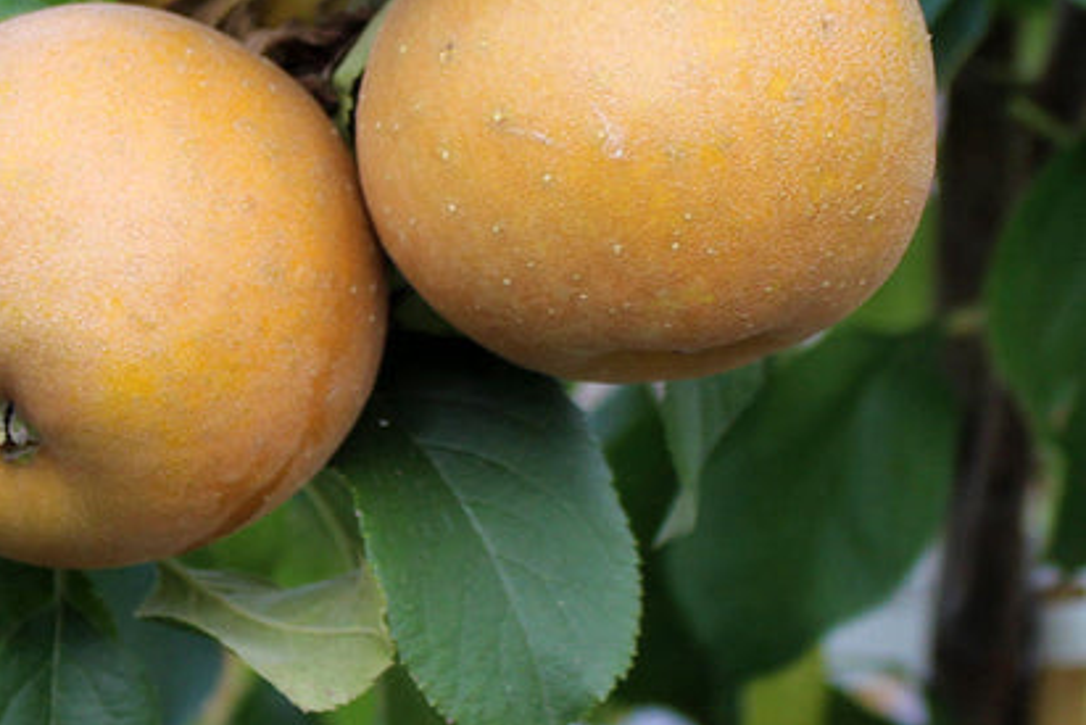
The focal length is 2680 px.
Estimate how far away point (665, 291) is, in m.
0.331
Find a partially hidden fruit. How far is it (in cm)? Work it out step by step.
Location: (652, 119)
Edges: (372, 209), (921, 30)
Span in pixels = sqrt((921 - 372)^2 + (209 - 30)^2) = 577 px
Physical span: about 7.2 cm
Depth = focal length * physical span / span in pixels = 2680 * 7.2 / 577 = 33.4 cm
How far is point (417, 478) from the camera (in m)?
0.373
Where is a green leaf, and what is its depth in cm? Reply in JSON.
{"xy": [494, 544], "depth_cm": 36.9}
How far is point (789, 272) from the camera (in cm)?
33.4
